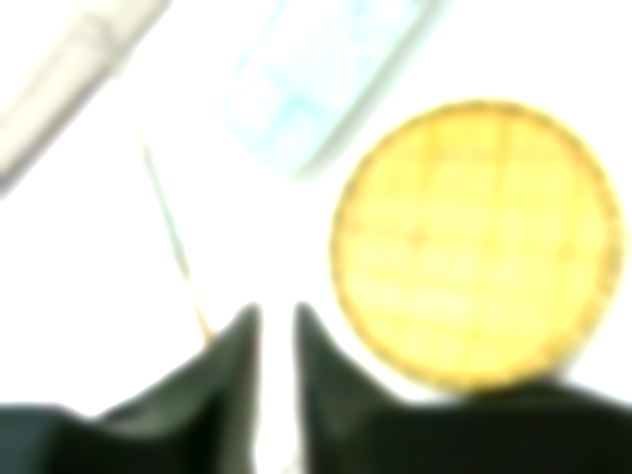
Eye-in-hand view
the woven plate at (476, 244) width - 17 cm
